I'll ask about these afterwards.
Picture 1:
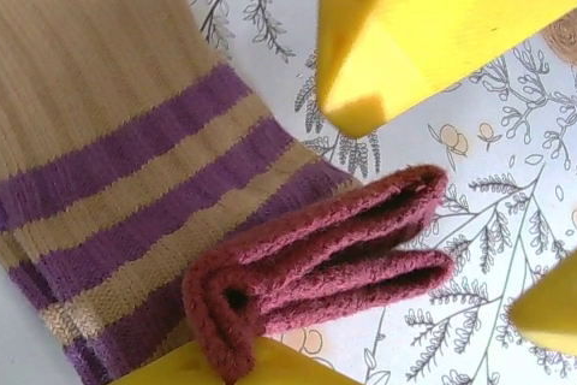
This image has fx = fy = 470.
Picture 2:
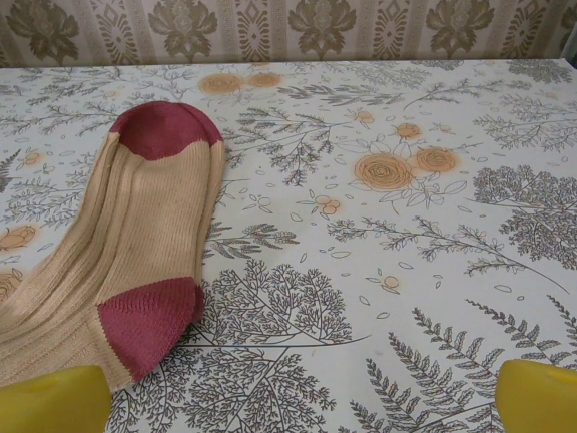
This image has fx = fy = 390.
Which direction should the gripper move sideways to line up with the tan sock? Left
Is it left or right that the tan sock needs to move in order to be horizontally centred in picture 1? Right
